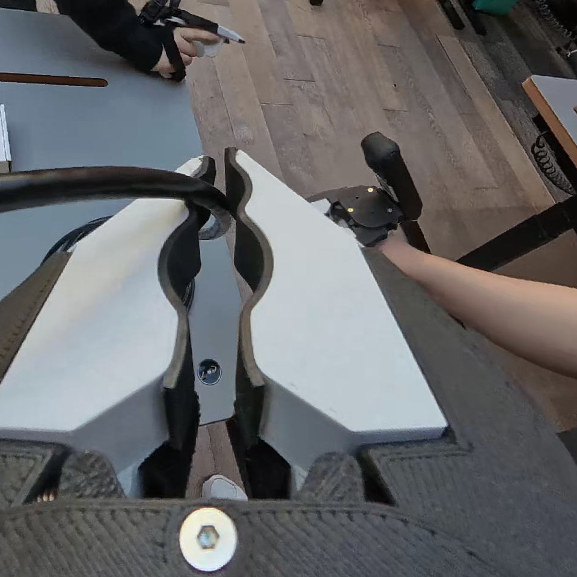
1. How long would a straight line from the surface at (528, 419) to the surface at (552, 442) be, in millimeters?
approx. 4 mm
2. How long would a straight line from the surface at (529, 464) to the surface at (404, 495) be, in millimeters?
approx. 17 mm
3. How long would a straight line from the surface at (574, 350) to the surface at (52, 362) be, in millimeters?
approx. 581 mm
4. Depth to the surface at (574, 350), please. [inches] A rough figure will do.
approx. 22 in
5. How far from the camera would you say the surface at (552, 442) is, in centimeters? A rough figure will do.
approx. 7 cm
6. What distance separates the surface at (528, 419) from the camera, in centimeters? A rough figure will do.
approx. 7 cm
